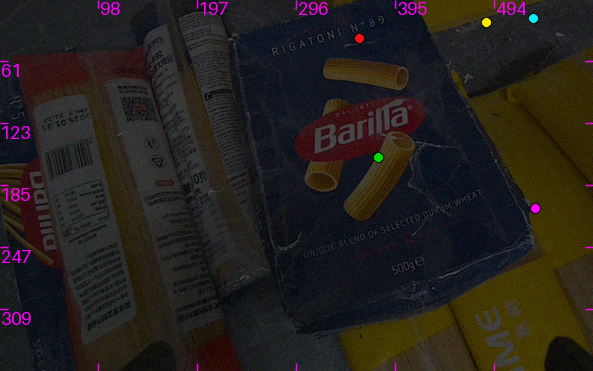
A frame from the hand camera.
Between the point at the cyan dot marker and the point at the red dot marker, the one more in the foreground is the point at the red dot marker.
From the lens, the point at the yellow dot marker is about 346 mm away.
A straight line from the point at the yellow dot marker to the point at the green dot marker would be 226 mm long.
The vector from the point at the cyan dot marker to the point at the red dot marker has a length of 219 mm.
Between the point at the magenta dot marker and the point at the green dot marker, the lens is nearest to the point at the green dot marker.
